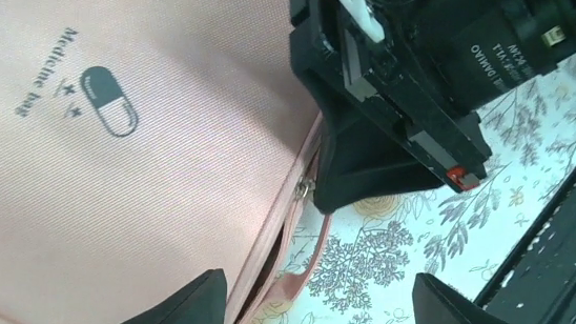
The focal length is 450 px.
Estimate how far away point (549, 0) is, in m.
0.143
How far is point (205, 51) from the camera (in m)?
0.235
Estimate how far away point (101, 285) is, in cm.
22.0
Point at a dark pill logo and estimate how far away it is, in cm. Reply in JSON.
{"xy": [101, 87], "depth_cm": 22.7}
